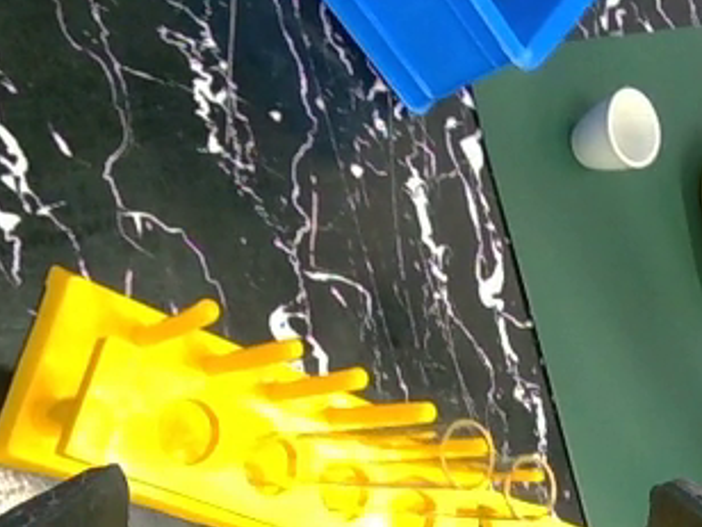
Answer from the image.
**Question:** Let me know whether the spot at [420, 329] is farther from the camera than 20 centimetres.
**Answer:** Yes.

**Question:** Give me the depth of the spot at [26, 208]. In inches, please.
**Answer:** 14.2

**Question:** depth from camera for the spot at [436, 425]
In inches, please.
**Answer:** 17.9

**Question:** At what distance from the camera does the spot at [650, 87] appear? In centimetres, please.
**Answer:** 59.4

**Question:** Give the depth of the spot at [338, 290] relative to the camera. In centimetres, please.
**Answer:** 43.4

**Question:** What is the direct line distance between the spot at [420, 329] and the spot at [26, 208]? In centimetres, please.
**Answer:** 19.7

